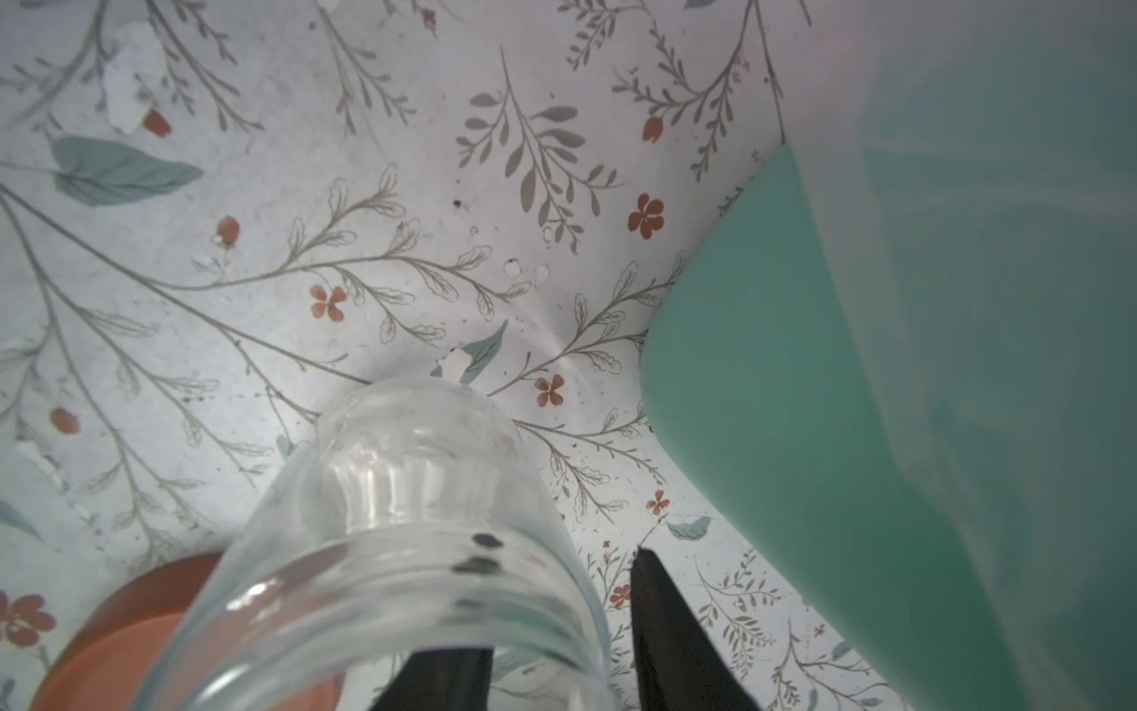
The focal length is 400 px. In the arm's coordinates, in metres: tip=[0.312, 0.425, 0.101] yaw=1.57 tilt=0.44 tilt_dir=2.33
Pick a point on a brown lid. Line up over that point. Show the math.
Brown lid: at (96, 675)
Where the gripper would land: (509, 450)
Error right in the picture ≈ -0.129 m
Error up in the picture ≈ -0.046 m
Picture right, in the arm's axes = (cos(yaw), sin(yaw)) = (cos(1.57), sin(1.57)) = (0.001, 1.000)
Picture up, in the arm's axes = (-sin(yaw), cos(yaw)) = (-1.000, 0.001)
Move = error right × picture right + error up × picture up = -0.129 × (0.001, 1.000) + (-0.046) × (-1.000, 0.001) = (0.046, -0.129) m
New position = tip + move = (0.312, 0.425) + (0.046, -0.129) = (0.358, 0.296) m
Distance to move = √(0.046² + (-0.129)²) = 0.137 m
Lined up before moving (within 0.02 m)? 0.137 ≥ 0.02, so no
